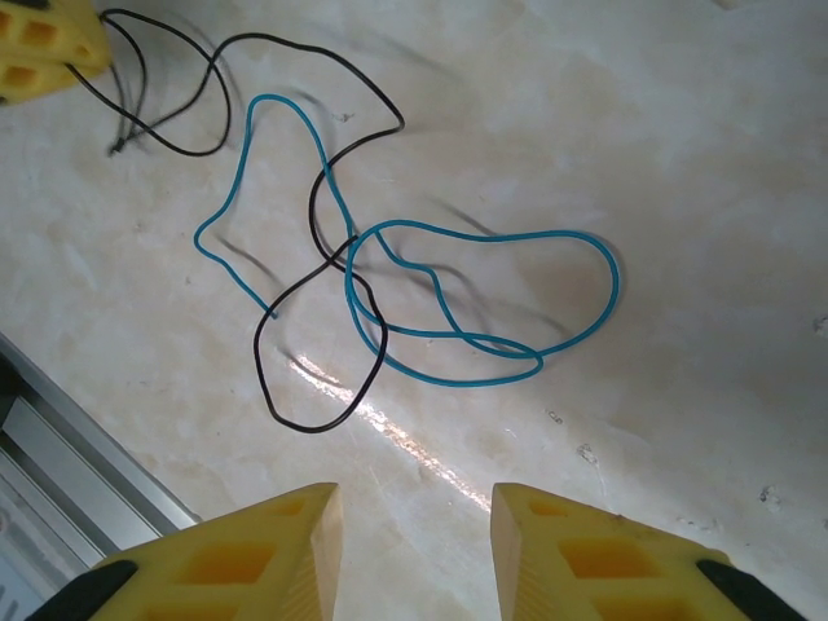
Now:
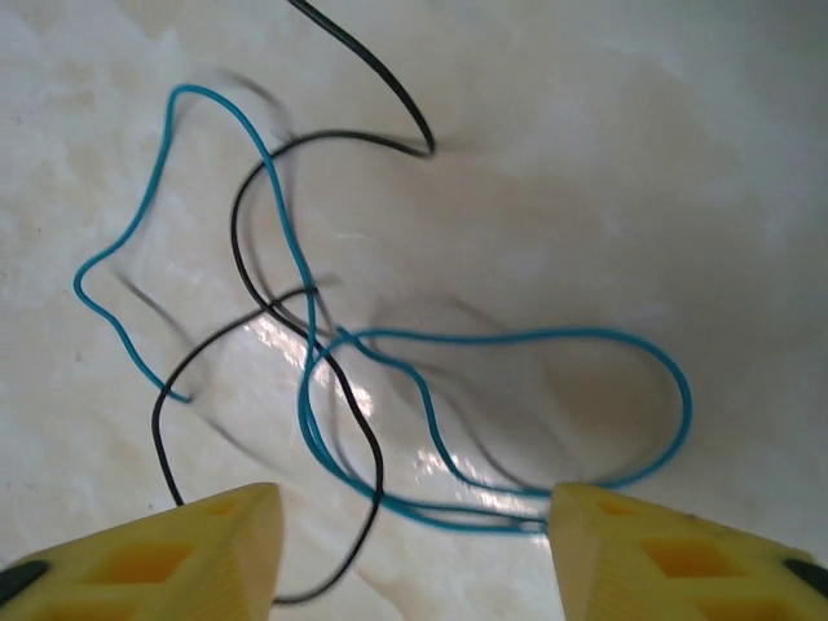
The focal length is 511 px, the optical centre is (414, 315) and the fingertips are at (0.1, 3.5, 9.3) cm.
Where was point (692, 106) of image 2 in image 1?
[609, 81]
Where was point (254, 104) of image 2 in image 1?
[307, 104]
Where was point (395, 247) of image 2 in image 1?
[414, 186]
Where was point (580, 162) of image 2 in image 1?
[537, 122]
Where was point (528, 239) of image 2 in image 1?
[505, 175]
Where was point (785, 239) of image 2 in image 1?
[677, 163]
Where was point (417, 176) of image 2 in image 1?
[430, 141]
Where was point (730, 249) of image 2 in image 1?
[641, 171]
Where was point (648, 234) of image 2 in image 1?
[585, 165]
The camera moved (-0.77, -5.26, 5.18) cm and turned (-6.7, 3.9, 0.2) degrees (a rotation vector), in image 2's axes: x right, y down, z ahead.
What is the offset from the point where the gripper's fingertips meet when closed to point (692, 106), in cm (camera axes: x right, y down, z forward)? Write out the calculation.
In image 1: (609, 81)
Lens distortion: small
With the camera's turn undone = (609, 81) rotated by (6.7, -3.9, -0.2) degrees = (580, 10)
Parallax in x = 580 - 692 = -112 px
Pixels from centre = 580 - 414 = 166 px
Depth = (focal length × move right - pixels from centre × move ahead) / parallax = (511 × (-0.77) - 166 × 5.18) / (-112) = (-393.47 - 859.88) / (-112) = -1253.35 / (-112) = 11.2 cm
Right of the camera ≈ 6.2 cm
Down from the camera ≈ -4.7 cm
Offset = (right, down, depth) - fingertips = (6.2, -4.7, 11.2) - (0.1, 3.5, 9.3) = (6.1, -8.2, 1.9) cm
Is that point where the fingertips would close? no
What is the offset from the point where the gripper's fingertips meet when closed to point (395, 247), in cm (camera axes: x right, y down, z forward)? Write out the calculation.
In image 1: (414, 186)
Lens distortion: small
With the camera's turn undone = (414, 186) rotated by (6.7, -3.9, -0.2) degrees = (378, 120)
Parallax in y = 120 - 247 = -127 px
Pixels from centre = 120 - 315 = -195 px
Depth = (focal length × move down - pixels from centre × move ahead) / parallax = (511 × (-5.26) - (-195) × 5.18) / (-127) = (-2687.86 - (-1010.1)) / (-127) = -1677.76 / (-127) = 13.2 cm
Right of the camera = (x - centre x) × depth / focal length = (395 - 414) × 13.2 / 511 = -0.5 cm
Down from the camera = (y - centre y) × depth / focal length = (247 - 315) × 13.2 / 511 = -1.8 cm
Offset = (right, down, depth) - fingertips = (-0.5, -1.8, 13.2) - (0.1, 3.5, 9.3) = (-0.6, -5.3, 3.9) cm
Is that point where the fingertips would close? no
